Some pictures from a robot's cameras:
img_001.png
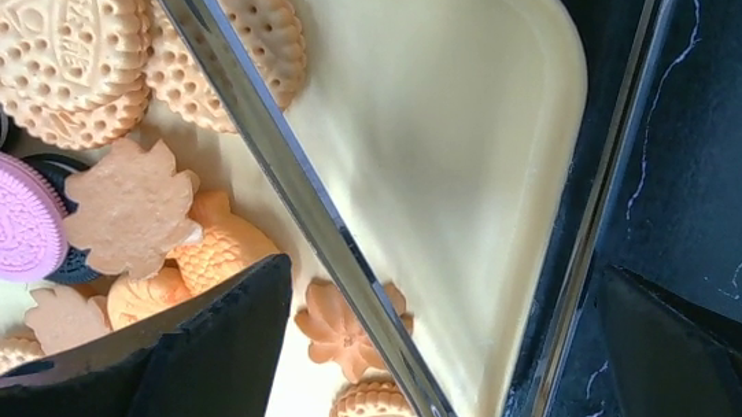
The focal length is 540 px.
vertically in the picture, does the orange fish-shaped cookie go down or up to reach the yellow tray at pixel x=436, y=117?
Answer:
Up
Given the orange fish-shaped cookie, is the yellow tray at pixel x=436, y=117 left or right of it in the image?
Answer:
Right
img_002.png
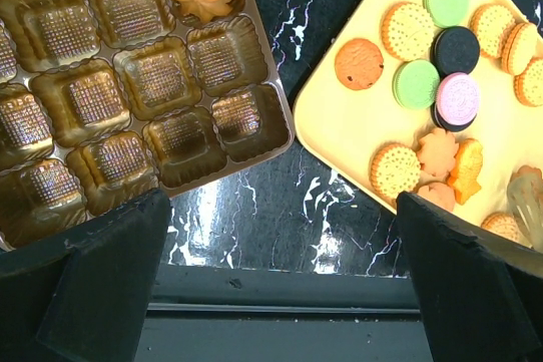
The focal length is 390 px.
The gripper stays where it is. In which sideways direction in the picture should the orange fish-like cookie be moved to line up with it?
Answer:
Left
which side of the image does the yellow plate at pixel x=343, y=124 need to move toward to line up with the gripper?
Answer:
Left
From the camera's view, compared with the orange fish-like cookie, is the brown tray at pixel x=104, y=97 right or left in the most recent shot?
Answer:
Left
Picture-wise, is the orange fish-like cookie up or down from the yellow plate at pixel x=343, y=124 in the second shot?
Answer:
Down
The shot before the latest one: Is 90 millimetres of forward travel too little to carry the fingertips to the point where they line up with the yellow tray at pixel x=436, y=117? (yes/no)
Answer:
No
